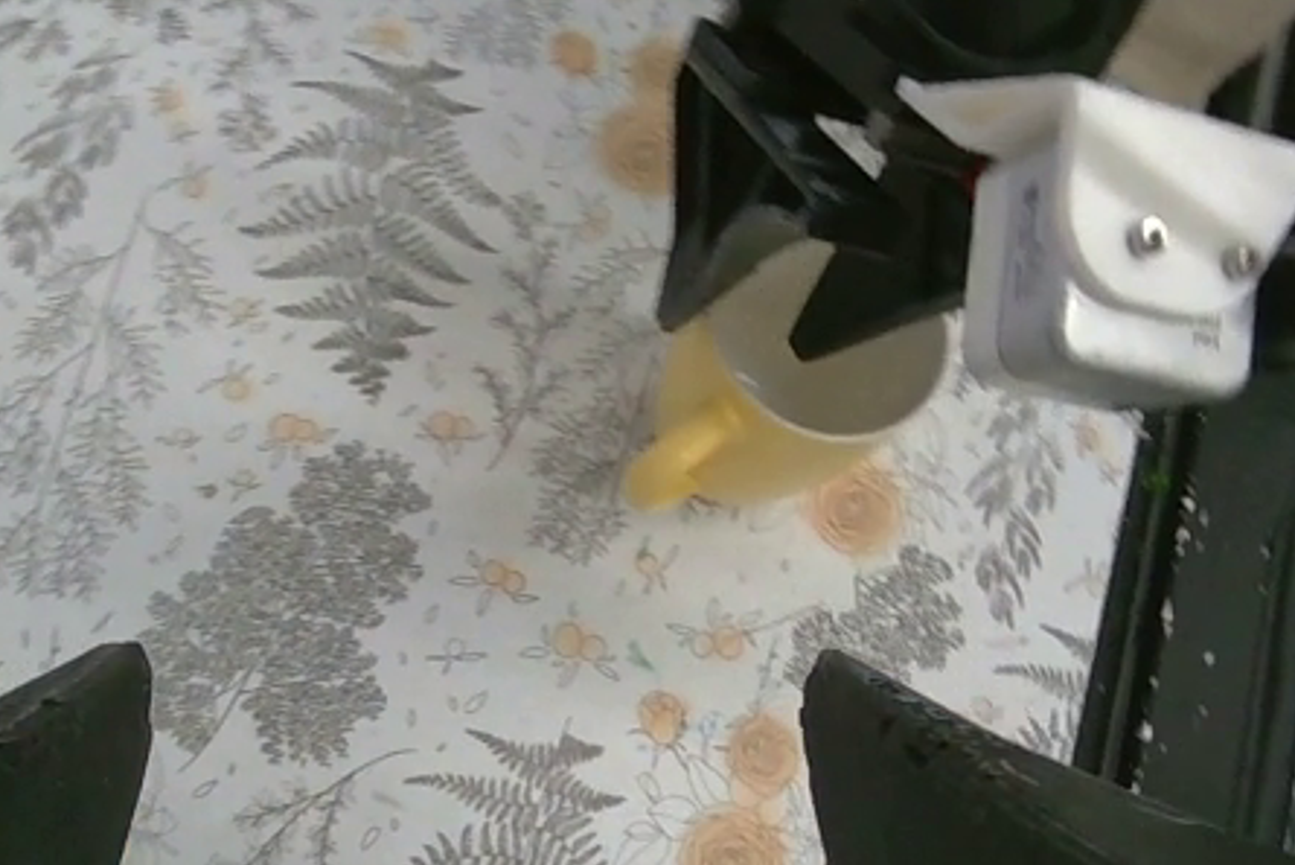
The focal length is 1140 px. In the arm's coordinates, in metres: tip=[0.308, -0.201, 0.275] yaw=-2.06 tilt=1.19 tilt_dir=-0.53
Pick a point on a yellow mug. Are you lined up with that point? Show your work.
Yellow mug: at (760, 420)
Spot straight below the gripper: (401, 824)
Gap right in the image ≈ 0.100 m
Gap up in the image ≈ 0.112 m
Image right, in the arm's axes = (cos(yaw), sin(yaw)) = (cos(-2.06), sin(-2.06)) = (-0.470, -0.883)
Image up, in the arm's axes = (-sin(yaw), cos(yaw)) = (0.883, -0.470)
Move = gap right × image right + gap up × image up = 0.100 × (-0.470, -0.883) + 0.112 × (0.883, -0.470) = (0.052, -0.141) m
Goal = tip + move = (0.308, -0.201) + (0.052, -0.141) = (0.360, -0.342) m
Length of the move = √(0.052² + (-0.141)²) = 0.150 m
Lined up (within 0.02 m)? 0.150 ≥ 0.02, so no
